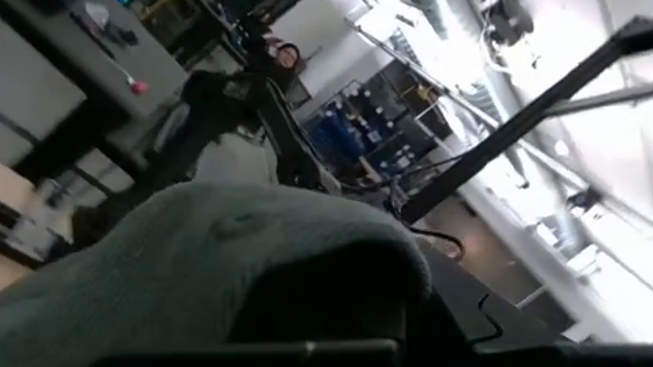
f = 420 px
pixel (307, 43) range from camera (millimetres)	5039
pixel (28, 174) to pixel (26, 205) dist (millimetres)	311
closer to camera (pixel (486, 222) vs pixel (452, 178))	pixel (452, 178)
Distance (pixel (452, 178), pixel (486, 222)) (millimetres)	5010
camera range to pixel (28, 174) (millimetres)	999
pixel (385, 152)–pixel (581, 79) distance (millimetres)	4713
nearer of pixel (385, 152) and pixel (26, 205)	pixel (26, 205)
